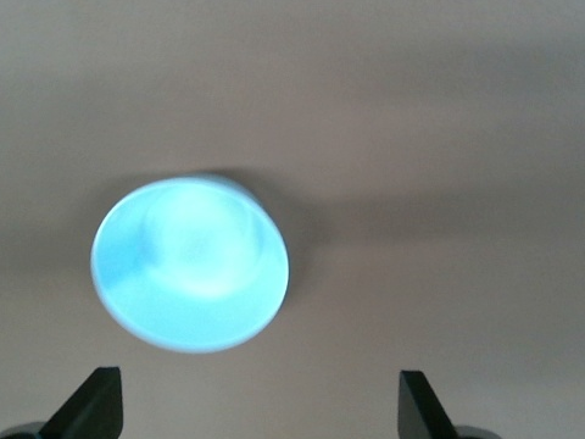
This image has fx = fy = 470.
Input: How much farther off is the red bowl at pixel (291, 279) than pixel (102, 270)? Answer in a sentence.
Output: I don't see any red bowl in this image.
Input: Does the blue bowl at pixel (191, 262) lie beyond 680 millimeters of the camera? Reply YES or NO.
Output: NO
